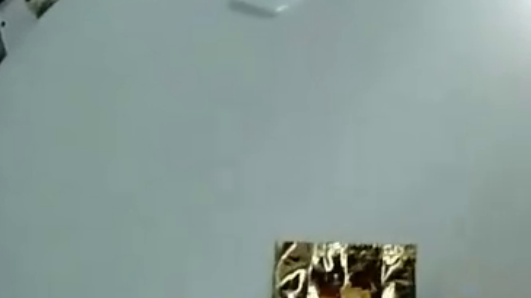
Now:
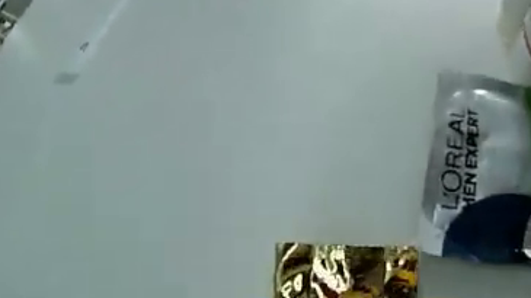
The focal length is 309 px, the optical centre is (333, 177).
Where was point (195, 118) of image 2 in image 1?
[518, 173]
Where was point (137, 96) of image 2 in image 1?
[420, 96]
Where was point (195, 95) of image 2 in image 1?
[514, 142]
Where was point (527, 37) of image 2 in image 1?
out of view
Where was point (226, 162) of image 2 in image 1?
out of view
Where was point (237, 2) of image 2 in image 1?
out of view
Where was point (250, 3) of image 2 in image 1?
out of view
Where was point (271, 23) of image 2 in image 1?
out of view
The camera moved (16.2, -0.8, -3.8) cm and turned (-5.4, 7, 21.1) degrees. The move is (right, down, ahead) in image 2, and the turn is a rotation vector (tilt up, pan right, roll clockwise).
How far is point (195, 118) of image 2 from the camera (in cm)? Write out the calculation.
In image 1: (518, 173)
Lens distortion: too large to triangulate
Depth ≈ 18.7 cm
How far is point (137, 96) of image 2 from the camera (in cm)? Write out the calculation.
In image 1: (420, 96)
Lens distortion: too large to triangulate
Depth ≈ 20.1 cm
